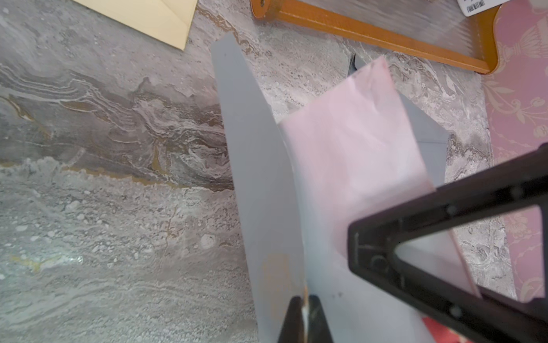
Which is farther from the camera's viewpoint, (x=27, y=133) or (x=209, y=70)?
(x=209, y=70)

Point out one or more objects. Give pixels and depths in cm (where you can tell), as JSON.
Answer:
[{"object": "envelope", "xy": [257, 172]}, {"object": "letter paper", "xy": [355, 140], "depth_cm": 9.5}]

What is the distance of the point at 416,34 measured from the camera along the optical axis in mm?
356

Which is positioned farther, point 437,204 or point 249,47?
point 249,47

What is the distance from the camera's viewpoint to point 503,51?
1.620 ft

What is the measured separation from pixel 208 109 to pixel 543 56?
2.093ft

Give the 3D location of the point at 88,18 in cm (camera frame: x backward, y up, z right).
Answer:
(-17.9, 9.2, -11.7)

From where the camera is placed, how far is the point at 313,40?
0.27 metres

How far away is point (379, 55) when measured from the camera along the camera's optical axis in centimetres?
32.5

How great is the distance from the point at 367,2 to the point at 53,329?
0.39 meters

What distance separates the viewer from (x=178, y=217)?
196 mm

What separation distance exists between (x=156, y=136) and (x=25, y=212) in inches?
2.96

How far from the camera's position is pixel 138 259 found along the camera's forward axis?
0.18 metres

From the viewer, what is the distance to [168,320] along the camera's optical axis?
7.44 inches

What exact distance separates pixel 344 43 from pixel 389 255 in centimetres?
27.7

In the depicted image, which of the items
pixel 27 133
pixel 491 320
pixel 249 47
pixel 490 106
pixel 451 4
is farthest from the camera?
pixel 490 106

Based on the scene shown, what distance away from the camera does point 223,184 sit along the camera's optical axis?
0.21 metres

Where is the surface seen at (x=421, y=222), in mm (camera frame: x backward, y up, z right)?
(-74, -14, 44)
